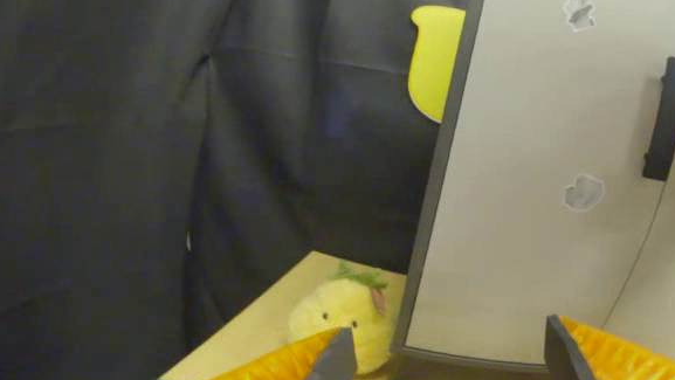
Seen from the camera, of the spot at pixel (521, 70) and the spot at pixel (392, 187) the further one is the spot at pixel (392, 187).
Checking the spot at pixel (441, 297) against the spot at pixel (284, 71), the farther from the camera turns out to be the spot at pixel (284, 71).
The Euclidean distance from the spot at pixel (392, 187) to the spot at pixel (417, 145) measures fourteen centimetres.
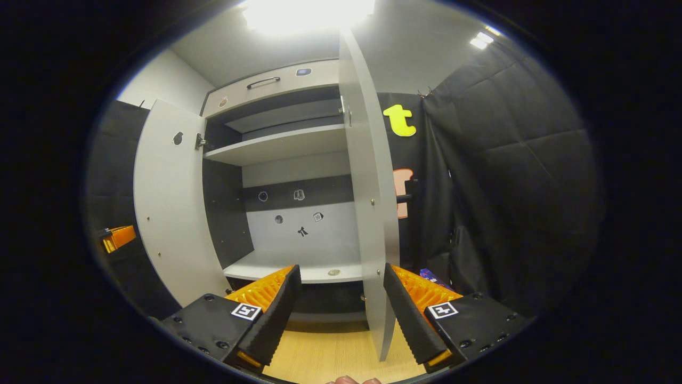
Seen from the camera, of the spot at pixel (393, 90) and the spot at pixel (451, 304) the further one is the spot at pixel (393, 90).
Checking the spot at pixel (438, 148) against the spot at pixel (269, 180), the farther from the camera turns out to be the spot at pixel (438, 148).
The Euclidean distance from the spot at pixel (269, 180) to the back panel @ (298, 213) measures nineteen centimetres.
